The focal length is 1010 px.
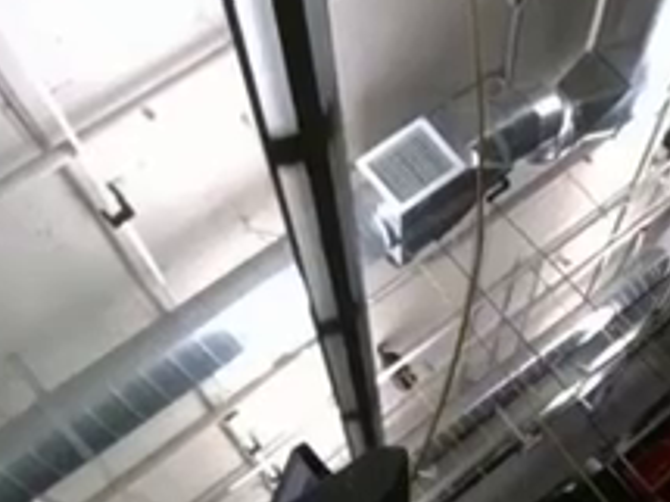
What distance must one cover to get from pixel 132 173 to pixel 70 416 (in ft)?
2.87

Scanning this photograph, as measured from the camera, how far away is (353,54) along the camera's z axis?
11.883 ft

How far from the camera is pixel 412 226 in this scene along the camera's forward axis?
394.2cm

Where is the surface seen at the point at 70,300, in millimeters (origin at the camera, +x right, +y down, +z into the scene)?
(-917, 187, 3839)

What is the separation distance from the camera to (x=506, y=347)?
18.197 feet

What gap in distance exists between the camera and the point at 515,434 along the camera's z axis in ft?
17.49

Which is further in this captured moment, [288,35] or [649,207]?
[649,207]

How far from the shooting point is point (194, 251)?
13.214 feet

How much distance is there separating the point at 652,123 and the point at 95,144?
285.6cm

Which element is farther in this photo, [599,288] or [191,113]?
[599,288]

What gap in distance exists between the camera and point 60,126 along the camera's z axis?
10.278 ft

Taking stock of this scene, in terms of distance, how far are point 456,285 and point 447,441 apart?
34.21 inches

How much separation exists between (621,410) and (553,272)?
0.85 meters

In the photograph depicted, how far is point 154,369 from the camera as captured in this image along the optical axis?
3.71 m

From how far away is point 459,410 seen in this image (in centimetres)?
545.1

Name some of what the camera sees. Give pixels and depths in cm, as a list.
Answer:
- ceiling (253, 416): 513.6 cm

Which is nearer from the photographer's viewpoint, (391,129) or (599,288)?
(391,129)

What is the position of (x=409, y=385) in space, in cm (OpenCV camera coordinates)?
(42.4, 73.4, 551.3)
